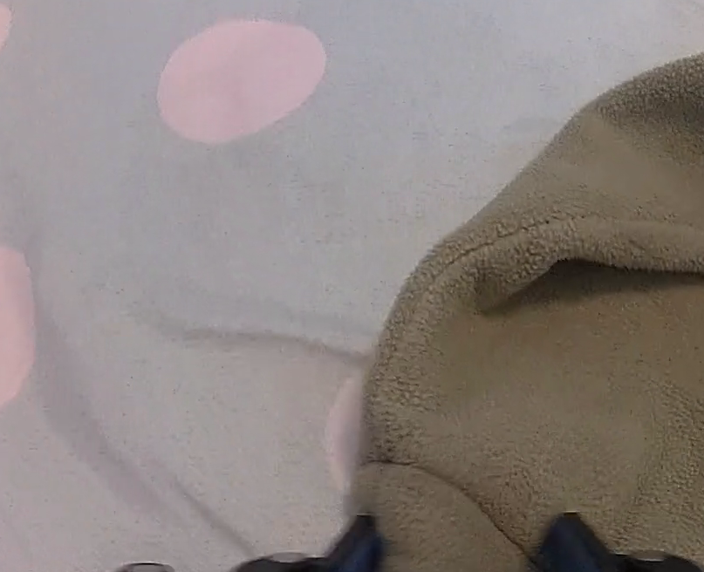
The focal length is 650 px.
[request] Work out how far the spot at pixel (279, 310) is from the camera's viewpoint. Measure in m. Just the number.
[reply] 0.217
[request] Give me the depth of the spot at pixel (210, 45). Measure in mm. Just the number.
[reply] 276
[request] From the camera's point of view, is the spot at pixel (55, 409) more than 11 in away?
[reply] no
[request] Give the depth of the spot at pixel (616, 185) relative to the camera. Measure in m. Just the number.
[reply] 0.180
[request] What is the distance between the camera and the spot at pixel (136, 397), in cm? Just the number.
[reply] 21.0
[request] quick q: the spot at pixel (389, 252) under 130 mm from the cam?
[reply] no
